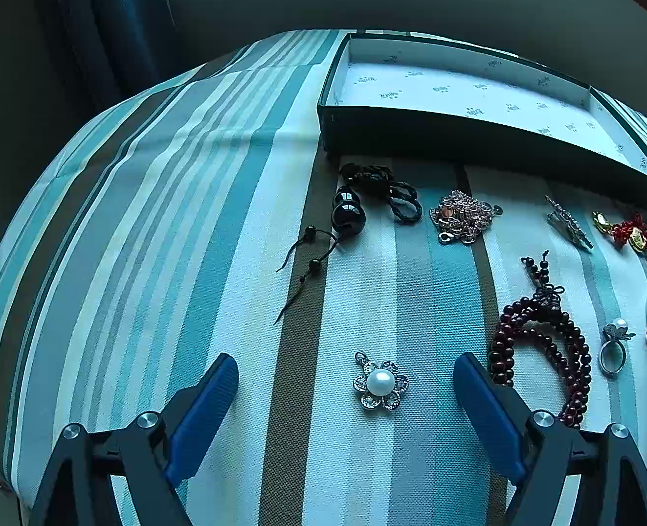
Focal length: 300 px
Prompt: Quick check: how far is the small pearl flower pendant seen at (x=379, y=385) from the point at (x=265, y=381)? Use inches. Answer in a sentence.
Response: The Euclidean distance from the small pearl flower pendant seen at (x=379, y=385) to the point at (x=265, y=381) measures 1.8 in.

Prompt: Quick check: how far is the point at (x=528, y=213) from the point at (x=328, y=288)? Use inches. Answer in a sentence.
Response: The Euclidean distance from the point at (x=528, y=213) to the point at (x=328, y=288) measures 5.2 in.

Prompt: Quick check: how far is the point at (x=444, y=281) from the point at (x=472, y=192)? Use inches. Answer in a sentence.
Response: The Euclidean distance from the point at (x=444, y=281) to the point at (x=472, y=192) measures 2.7 in.

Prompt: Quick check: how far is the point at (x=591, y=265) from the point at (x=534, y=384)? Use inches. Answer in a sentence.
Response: The Euclidean distance from the point at (x=591, y=265) to the point at (x=534, y=384) measures 3.6 in.

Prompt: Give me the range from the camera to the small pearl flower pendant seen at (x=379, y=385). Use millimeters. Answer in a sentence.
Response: The camera sees the small pearl flower pendant seen at (x=379, y=385) at a depth of 105 mm.

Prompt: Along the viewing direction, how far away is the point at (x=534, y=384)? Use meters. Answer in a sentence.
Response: Relative to the camera, the point at (x=534, y=384) sits at a depth of 0.100 m.

